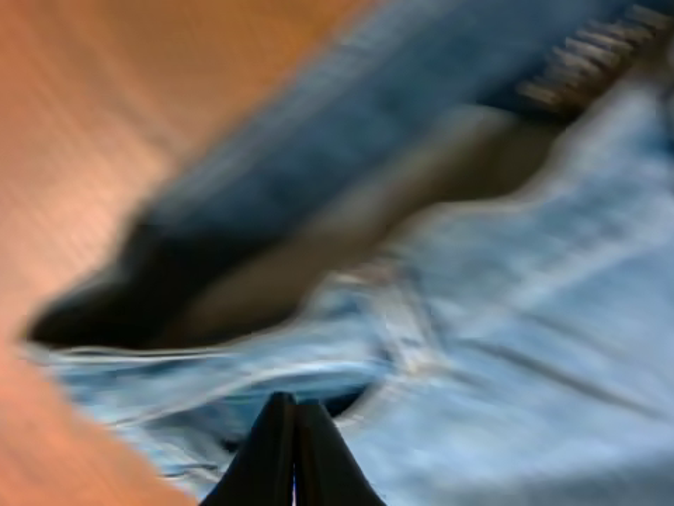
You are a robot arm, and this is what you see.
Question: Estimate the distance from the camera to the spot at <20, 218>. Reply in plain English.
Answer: The picture puts the spot at <20, 218> at a depth of 15.7 cm.

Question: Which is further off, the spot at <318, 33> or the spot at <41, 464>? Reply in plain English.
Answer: Of the spot at <318, 33> and the spot at <41, 464>, the more distant from the viewpoint is the spot at <41, 464>.

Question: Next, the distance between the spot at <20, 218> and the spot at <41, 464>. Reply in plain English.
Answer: A straight line from the spot at <20, 218> to the spot at <41, 464> would be 13.6 cm long.

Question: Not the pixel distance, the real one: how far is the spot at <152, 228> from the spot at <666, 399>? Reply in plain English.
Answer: The estimated distance from the spot at <666, 399> to the spot at <152, 228> is 21.5 cm.

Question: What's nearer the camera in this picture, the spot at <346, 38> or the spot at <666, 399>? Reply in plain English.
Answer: Comparing the spot at <346, 38> with the spot at <666, 399>, the nearer to the camera is the spot at <346, 38>.

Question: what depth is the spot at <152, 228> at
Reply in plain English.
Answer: The spot at <152, 228> sits 15.9 cm from the camera.

